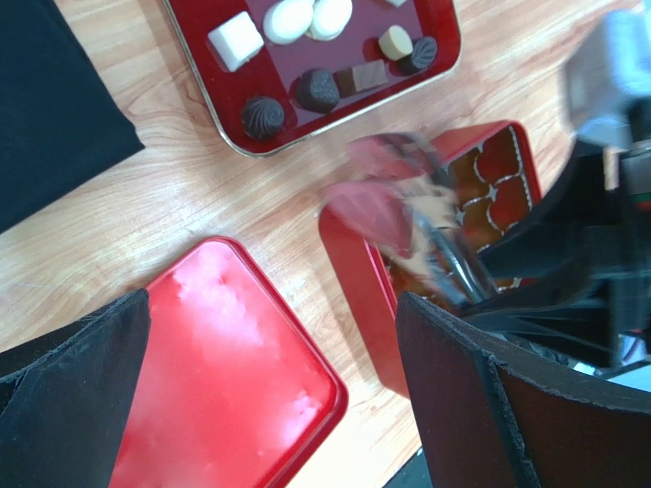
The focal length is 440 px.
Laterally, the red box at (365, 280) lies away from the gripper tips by seven centimetres right.
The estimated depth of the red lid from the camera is thirty-two centimetres.
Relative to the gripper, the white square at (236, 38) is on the left.
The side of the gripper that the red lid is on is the left.
